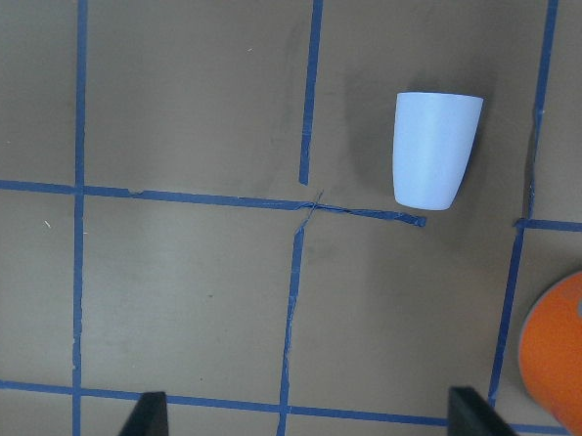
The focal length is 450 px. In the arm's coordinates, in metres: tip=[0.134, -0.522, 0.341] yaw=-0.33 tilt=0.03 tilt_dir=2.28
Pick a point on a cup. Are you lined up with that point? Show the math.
Cup: pixel (435, 122)
Spot straight below the gripper: (292, 260)
Error right in the image ≈ 0.130 m
Error up in the image ≈ 0.135 m
Image right, in the arm's axes = (cos(yaw), sin(yaw)) = (cos(-0.33), sin(-0.33)) = (0.946, -0.324)
Image up, in the arm's axes = (-sin(yaw), cos(yaw)) = (0.324, 0.946)
Move = error right × image right + error up × image up = 0.130 × (0.946, -0.324) + 0.135 × (0.324, 0.946) = (0.167, 0.086) m
Target = tip + move = (0.134, -0.522) + (0.167, 0.086) = (0.301, -0.436) m
Length of the move = √(0.167² + 0.086²) = 0.188 m
Lined up (within 0.02 m)? 0.188 ≥ 0.02, so no
